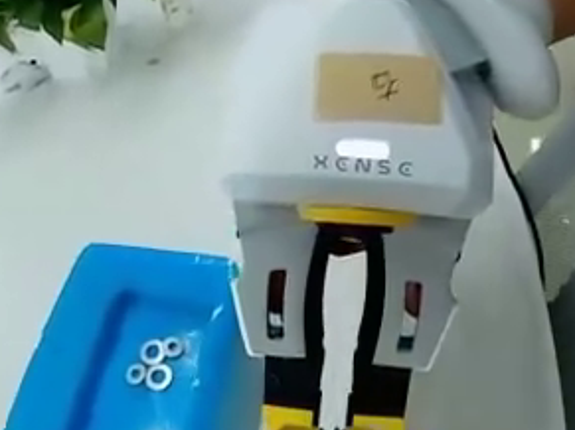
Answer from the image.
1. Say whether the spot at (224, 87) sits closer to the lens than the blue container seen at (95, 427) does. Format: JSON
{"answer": false}
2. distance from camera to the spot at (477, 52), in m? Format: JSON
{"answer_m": 0.081}
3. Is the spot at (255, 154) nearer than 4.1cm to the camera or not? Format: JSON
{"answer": false}
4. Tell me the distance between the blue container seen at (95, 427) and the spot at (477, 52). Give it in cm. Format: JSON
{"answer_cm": 28.9}
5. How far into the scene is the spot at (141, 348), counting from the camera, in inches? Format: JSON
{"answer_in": 10.7}
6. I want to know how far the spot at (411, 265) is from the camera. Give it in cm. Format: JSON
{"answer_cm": 14.0}
